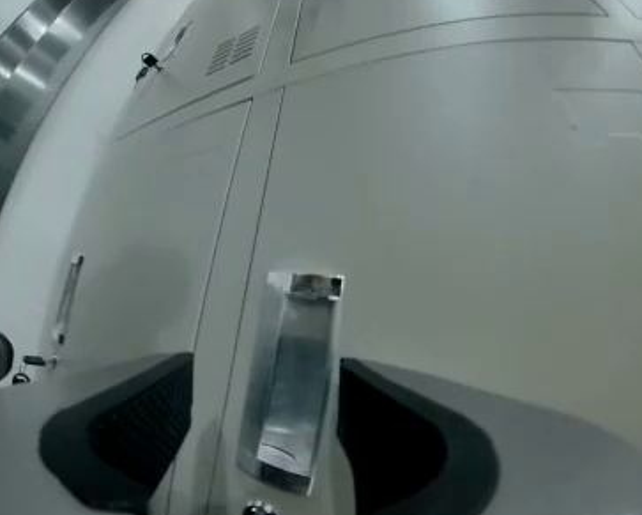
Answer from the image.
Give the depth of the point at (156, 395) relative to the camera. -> 2.6 inches
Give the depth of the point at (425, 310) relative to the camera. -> 4.5 inches
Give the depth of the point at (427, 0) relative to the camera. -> 6.1 inches
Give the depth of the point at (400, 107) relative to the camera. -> 5.6 inches
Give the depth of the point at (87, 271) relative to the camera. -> 8.8 inches
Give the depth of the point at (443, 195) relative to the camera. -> 4.8 inches
